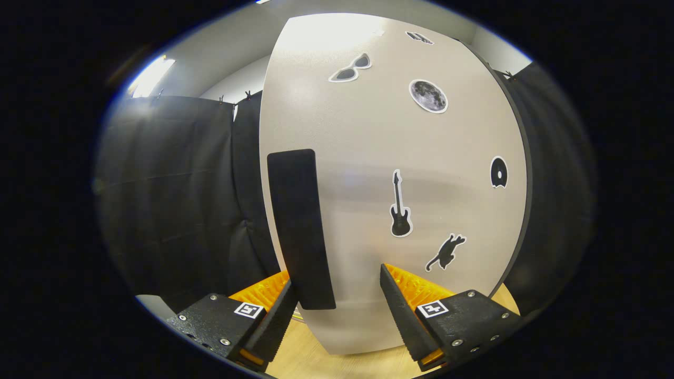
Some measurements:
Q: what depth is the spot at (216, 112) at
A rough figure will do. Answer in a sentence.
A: The spot at (216, 112) appears at a camera distance of 0.77 m.
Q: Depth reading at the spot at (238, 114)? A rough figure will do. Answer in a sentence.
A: Seen from the camera, the spot at (238, 114) lies at a depth of 0.88 m.
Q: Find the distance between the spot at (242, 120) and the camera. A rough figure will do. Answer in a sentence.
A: The image puts the spot at (242, 120) at a depth of 0.87 m.
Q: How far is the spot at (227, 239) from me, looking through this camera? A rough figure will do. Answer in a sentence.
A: The distance between the lens and the spot at (227, 239) is 0.78 m.
